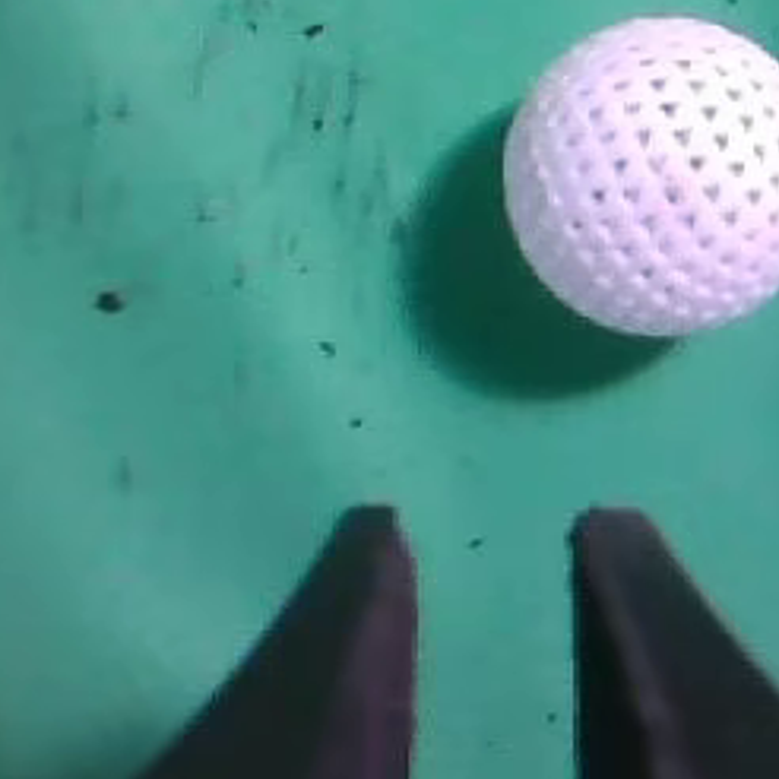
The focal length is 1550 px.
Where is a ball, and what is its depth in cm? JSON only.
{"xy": [666, 178], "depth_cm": 18.2}
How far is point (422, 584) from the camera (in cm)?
21.8
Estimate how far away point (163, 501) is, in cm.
21.9
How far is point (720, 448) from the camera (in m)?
0.218
